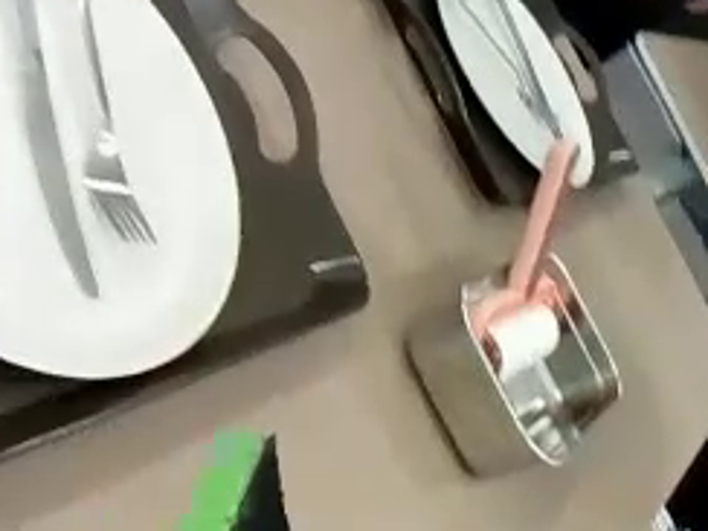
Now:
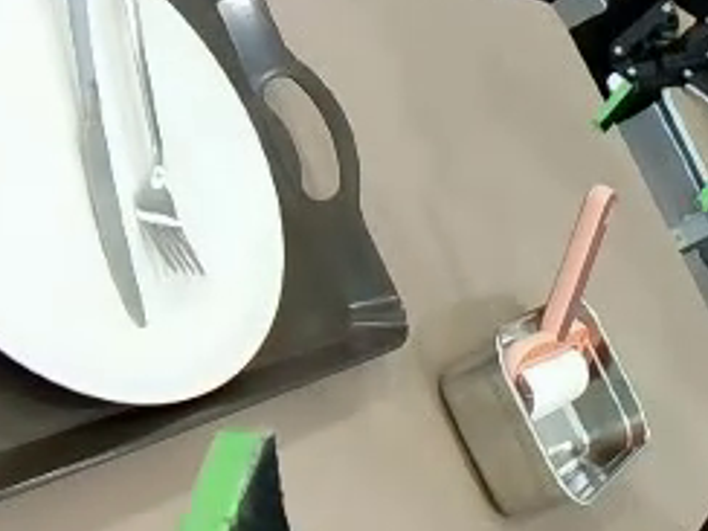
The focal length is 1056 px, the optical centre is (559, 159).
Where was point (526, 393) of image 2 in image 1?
[494, 351]
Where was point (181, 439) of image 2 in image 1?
[143, 412]
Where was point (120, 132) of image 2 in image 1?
[67, 98]
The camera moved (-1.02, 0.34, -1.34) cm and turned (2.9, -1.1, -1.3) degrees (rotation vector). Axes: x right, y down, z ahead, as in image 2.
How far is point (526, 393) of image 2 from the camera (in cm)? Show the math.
Match in image 1: (494, 351)
Lens distortion: small
Corrected for the turn = (494, 351) rotated by (-2.9, 1.1, 1.3) degrees = (509, 405)
Disparity in x = 509 - 526 = -17 px
Pixels from centre = 509 - 559 = -50 px
Depth = (focal length * move right - pixels from centre * move ahead) / disparity = (1056 * (-1.02) - (-50) * (-1.34)) / (-17) = (-1077.12 - 67) / (-17) = -1144.12 / (-17) = 67.3 cm
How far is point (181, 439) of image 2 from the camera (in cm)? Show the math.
Match in image 1: (143, 412)
Lens distortion: too large to triangulate
Depth by eye ≈ 44.7 cm
